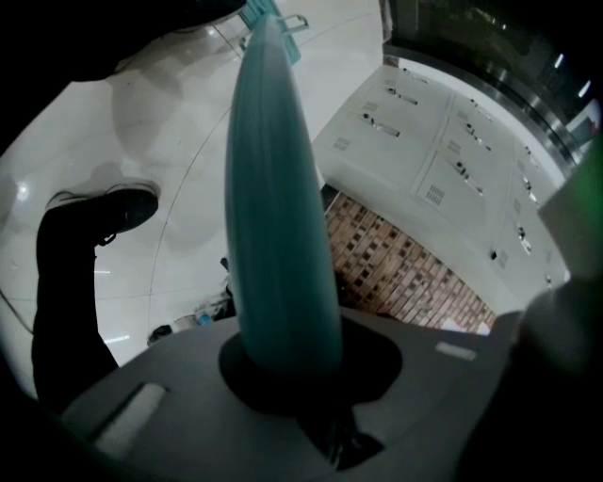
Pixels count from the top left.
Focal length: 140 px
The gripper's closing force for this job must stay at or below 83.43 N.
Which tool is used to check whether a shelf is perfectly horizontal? A spirit level
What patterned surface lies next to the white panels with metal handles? A brown patterned surface
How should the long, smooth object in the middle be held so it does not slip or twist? Firmly, with an even grip
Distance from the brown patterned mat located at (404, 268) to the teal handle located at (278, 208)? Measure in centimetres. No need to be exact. Going straight from the teal handle located at (278, 208) to the brown patterned mat located at (404, 268) covers 96 centimeters.
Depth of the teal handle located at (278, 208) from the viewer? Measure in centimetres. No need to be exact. The estimated depth of the teal handle located at (278, 208) from the camera is 6 centimeters.
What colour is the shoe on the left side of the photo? Black
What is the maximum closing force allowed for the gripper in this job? 83.43 N
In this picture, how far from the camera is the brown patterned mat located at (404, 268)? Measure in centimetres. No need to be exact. By my estimate, the brown patterned mat located at (404, 268) is 75 centimeters from the camera.
